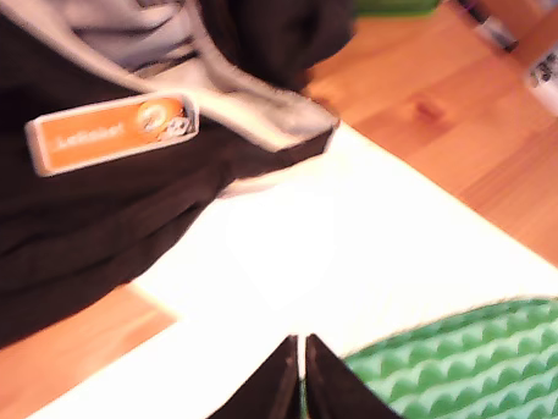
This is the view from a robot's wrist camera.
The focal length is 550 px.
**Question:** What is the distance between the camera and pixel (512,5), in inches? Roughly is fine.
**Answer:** 25

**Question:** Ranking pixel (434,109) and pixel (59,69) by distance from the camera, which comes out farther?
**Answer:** pixel (434,109)

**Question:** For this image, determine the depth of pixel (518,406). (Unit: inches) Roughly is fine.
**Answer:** 12

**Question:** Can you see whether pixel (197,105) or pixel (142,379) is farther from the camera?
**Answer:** pixel (197,105)

